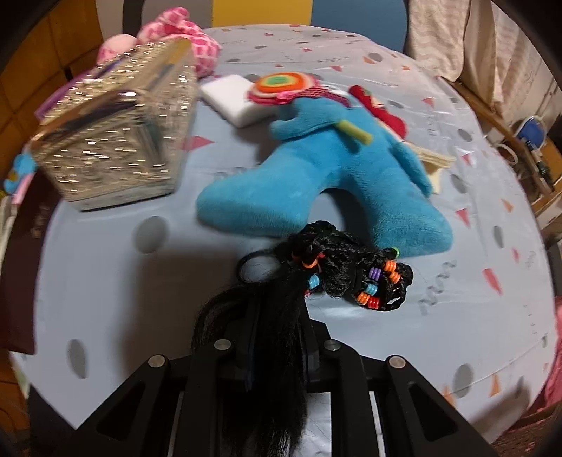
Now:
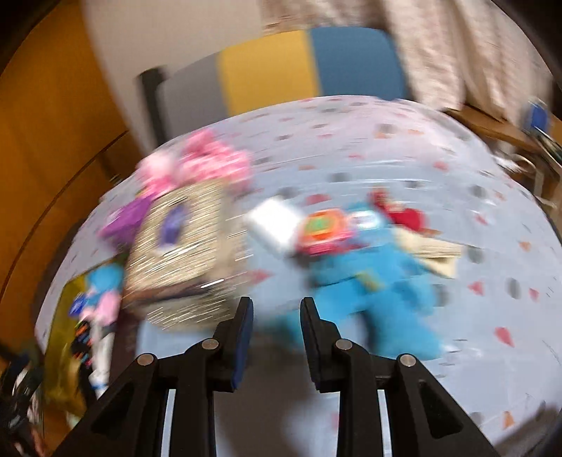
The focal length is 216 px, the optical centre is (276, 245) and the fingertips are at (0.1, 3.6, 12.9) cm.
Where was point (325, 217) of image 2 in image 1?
[291, 75]
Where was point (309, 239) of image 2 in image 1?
[270, 90]
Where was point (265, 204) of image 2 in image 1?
[227, 78]
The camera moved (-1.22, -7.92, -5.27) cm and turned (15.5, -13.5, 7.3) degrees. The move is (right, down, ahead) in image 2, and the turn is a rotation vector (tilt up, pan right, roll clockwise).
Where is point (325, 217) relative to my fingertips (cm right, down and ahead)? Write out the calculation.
In image 1: (291, 75)
Lens distortion: too large to triangulate
Depth by eye ≈ 22.5 cm
Right of the camera ≈ 5.3 cm
Down from the camera ≈ -3.1 cm
Offset = (right, down, depth) − fingertips = (5.3, -3.1, 22.5) − (0.1, 3.6, 12.9) = (5.2, -6.7, 9.6) cm
Would the fingertips close on that exact spot? no
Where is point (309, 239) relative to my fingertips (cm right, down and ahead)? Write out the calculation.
In image 1: (270, 90)
Lens distortion: too large to triangulate
Depth by eye ≈ 21.6 cm
Right of the camera = (x − centre x) × depth / focal length = (309 − 276) × 21.6 / 216 = 3.3 cm
Down from the camera = (y − centre y) × depth / focal length = (239 − 245) × 21.6 / 216 = -0.6 cm
Offset = (right, down, depth) − fingertips = (3.3, -0.6, 21.6) − (0.1, 3.6, 12.9) = (3.2, -4.2, 8.7) cm
Would the fingertips close on that exact spot? no
